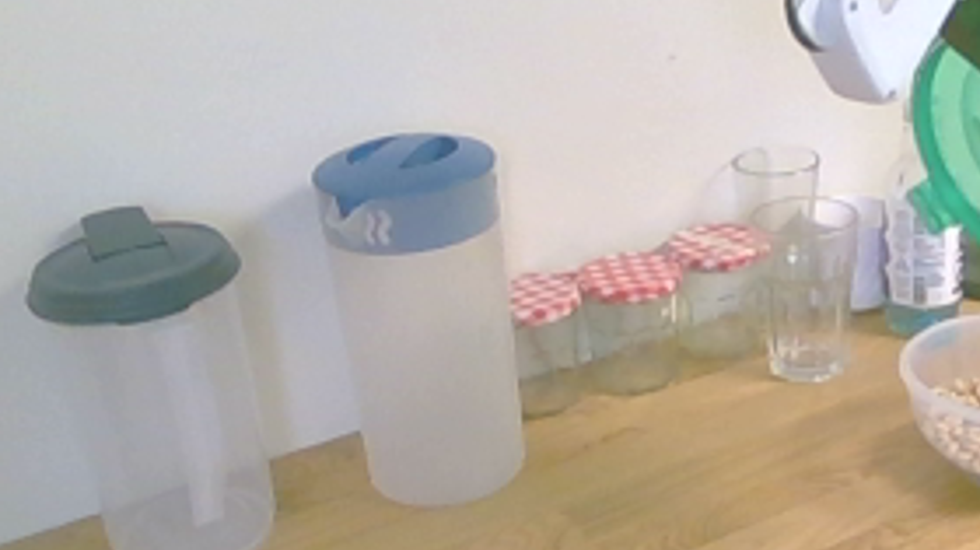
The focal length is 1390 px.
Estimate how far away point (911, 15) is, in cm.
68.7
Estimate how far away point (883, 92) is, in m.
0.688
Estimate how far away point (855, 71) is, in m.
0.673
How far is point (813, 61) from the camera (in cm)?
68.9
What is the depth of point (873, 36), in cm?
67.1
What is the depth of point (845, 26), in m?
0.656
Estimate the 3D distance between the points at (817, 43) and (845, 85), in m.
0.031
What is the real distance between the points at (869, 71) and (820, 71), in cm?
2.8
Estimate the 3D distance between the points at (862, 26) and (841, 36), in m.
0.013
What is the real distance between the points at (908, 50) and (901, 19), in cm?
1.7
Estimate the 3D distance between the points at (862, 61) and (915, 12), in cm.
4.3
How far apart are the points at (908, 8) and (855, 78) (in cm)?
4.5
